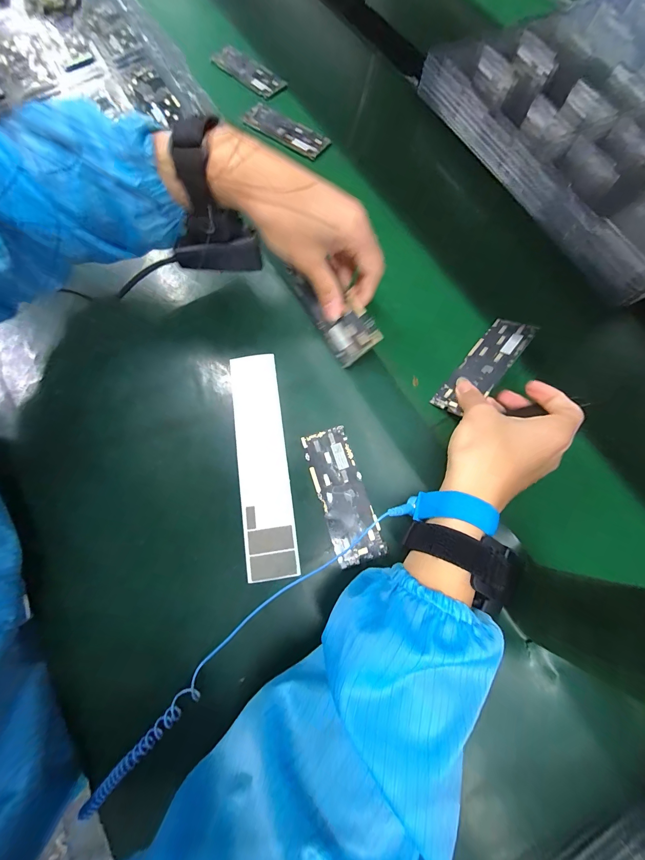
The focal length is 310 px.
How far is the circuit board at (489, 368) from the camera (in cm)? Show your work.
Opposite edges: (519, 323), (446, 412)
Actual size: about 11.8 cm
Apparent size = sqrt((519 - 446)^2 + (412 - 323)^2) = 115 px
Distance from the camera = focal length * actual size / apparent size = 310 * 11.8 / 115 = 31.8 cm
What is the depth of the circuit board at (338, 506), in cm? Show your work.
Opposite edges: (321, 431), (364, 561)
Actual size: about 12.8 cm
Apparent size = sqrt((364 - 321)^2 + (561 - 431)^2) = 137 px
Distance from the camera = focal length * actual size / apparent size = 310 * 12.8 / 137 = 29.0 cm
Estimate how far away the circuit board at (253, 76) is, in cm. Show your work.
Opposite edges: (218, 51), (279, 93)
Actual size: about 11.2 cm
Apparent size = sqrt((279 - 218)^2 + (93 - 51)^2) = 74 px
Distance from the camera = focal length * actual size / apparent size = 310 * 11.2 / 74 = 46.9 cm
